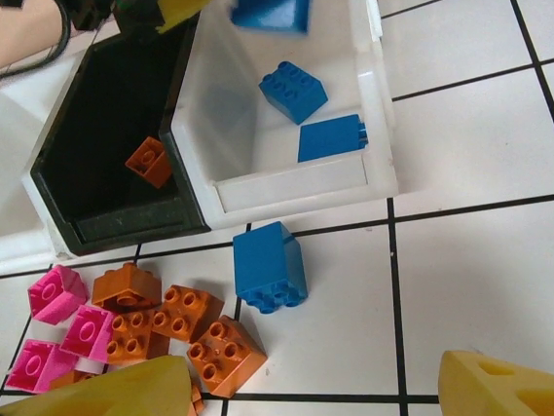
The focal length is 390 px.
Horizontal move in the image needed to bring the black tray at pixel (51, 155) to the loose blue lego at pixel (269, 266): right.
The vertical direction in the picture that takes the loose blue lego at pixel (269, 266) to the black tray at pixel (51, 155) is up.
